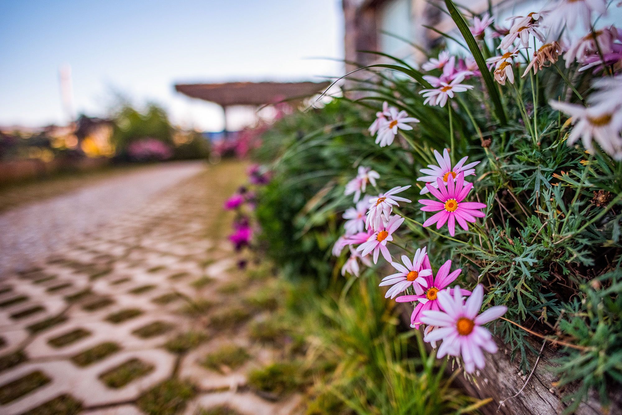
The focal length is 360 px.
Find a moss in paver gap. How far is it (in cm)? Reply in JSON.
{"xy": [125, 373], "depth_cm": 57.4}
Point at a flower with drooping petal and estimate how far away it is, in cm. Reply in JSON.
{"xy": [463, 327], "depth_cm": 24.6}
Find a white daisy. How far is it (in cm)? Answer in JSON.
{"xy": [444, 170], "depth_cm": 30.4}
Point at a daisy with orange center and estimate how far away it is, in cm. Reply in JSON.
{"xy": [431, 292], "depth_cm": 28.2}
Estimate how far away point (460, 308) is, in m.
0.249
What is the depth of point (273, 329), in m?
0.672
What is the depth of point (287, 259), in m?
0.754
